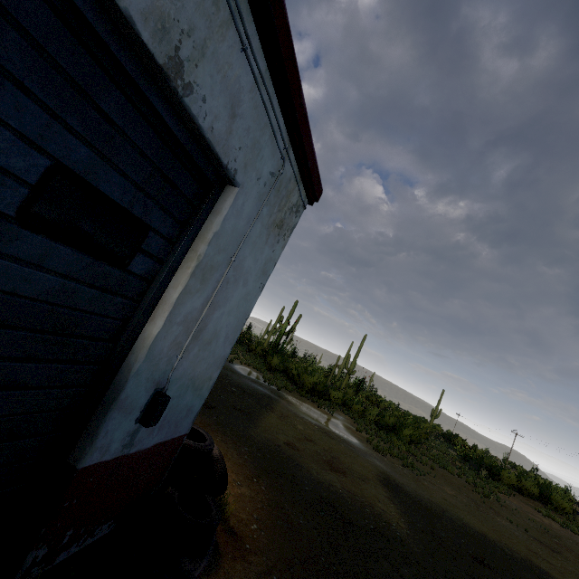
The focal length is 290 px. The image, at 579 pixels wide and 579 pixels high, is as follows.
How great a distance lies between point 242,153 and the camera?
2275 millimetres

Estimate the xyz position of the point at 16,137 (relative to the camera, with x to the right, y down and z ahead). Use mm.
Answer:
(-1149, -638, 1220)

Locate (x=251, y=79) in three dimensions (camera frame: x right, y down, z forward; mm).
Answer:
(-272, -1486, 2045)

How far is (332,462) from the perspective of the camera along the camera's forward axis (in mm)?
8773

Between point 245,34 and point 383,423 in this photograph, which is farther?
point 383,423

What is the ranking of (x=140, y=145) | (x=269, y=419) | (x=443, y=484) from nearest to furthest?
1. (x=140, y=145)
2. (x=269, y=419)
3. (x=443, y=484)

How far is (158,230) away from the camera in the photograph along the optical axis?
205 cm

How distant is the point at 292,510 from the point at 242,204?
5.11 meters

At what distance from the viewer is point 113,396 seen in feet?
6.93

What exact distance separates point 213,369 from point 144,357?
1160mm

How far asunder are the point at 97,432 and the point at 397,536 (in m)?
6.63

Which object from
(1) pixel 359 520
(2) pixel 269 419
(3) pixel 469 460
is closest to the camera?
(1) pixel 359 520

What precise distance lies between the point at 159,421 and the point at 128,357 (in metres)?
0.89

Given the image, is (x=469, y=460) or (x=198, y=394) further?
(x=469, y=460)

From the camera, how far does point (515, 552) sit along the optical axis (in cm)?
911

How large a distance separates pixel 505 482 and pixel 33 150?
3314cm

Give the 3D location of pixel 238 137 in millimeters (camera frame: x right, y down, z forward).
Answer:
(-382, -1133, 2164)

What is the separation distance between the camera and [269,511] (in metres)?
4.54

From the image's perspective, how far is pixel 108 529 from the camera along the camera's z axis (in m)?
2.64

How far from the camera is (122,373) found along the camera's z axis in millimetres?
2148

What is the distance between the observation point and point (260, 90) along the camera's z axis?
214cm

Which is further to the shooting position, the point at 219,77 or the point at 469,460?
the point at 469,460

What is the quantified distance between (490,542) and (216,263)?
12232 millimetres
